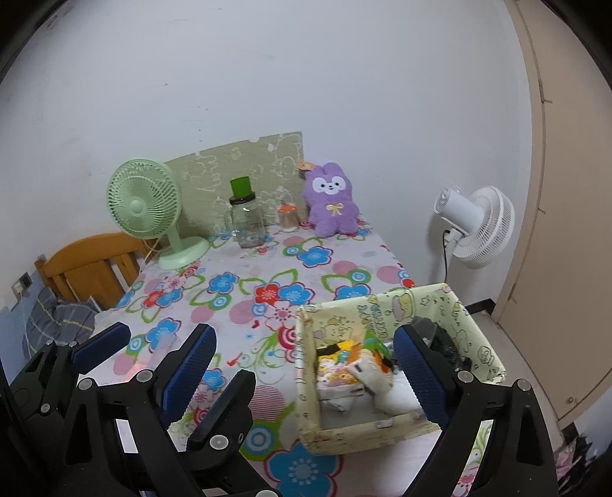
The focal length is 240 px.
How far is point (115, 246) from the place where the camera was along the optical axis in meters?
0.68

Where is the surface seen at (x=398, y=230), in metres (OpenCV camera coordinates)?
(0.342, -0.113, 0.798)

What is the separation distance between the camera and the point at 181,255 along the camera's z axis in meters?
0.61

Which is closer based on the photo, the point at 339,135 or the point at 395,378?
the point at 395,378

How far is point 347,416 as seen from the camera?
223 mm

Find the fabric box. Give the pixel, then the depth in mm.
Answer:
[383,367], 218 mm

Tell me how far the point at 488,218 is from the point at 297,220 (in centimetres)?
59.0

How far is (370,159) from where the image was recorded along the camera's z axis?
665mm

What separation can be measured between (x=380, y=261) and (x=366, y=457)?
389mm

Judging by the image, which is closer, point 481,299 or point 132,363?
point 132,363

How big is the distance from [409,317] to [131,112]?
2.983ft

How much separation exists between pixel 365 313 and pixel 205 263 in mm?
467

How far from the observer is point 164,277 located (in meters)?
0.56

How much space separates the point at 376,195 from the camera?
2.385ft

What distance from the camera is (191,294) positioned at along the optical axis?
18.92 inches

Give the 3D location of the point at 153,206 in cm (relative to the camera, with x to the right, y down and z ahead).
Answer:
(-35.2, -13.1, 46.0)

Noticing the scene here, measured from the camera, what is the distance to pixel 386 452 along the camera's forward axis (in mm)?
181

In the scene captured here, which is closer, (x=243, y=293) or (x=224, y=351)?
(x=224, y=351)

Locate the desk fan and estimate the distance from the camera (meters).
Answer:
[147, 208], 0.456 meters
